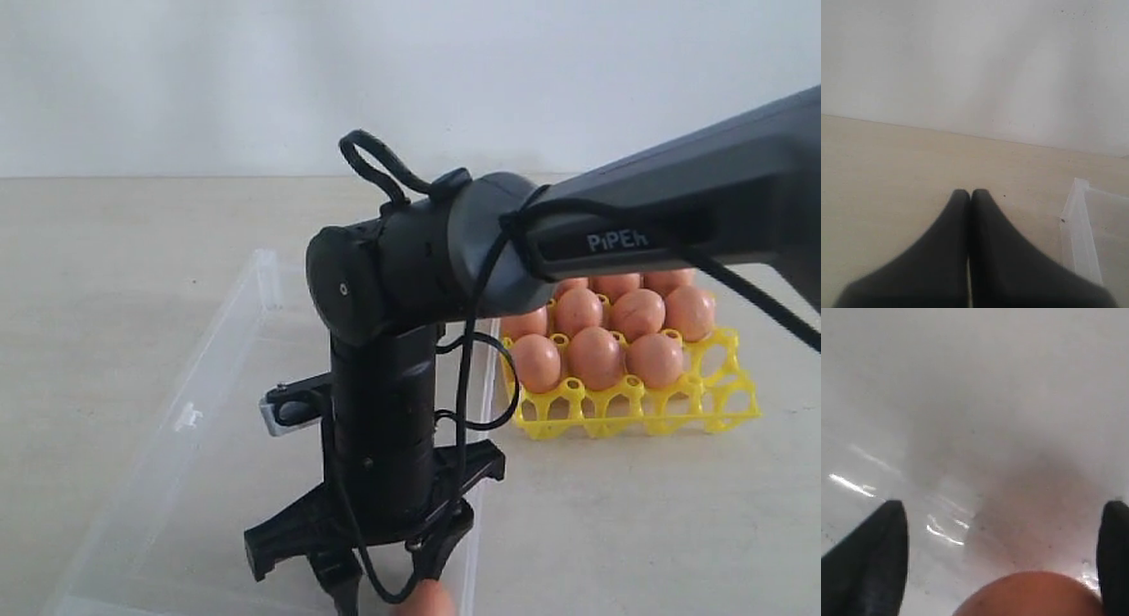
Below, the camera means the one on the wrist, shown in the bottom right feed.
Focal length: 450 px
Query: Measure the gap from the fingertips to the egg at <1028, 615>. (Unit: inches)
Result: 0.8 in
